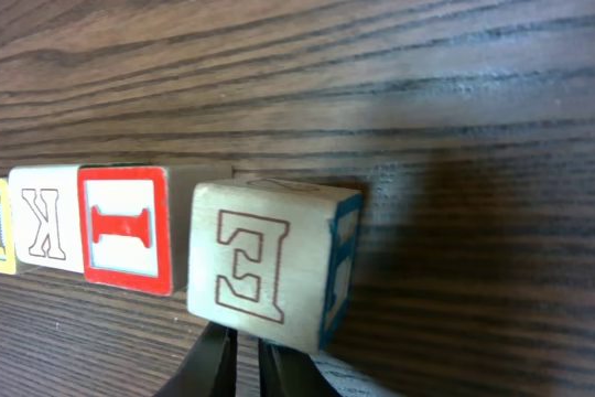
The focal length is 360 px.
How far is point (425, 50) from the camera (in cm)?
8.1
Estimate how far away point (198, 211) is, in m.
0.075
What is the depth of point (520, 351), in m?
0.078
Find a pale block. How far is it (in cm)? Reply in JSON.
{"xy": [44, 200], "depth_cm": 9.8}
